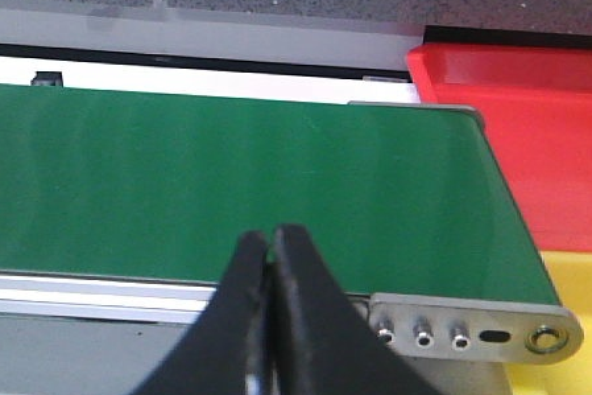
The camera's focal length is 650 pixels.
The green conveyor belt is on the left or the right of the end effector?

left

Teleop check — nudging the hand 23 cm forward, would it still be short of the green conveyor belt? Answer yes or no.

no

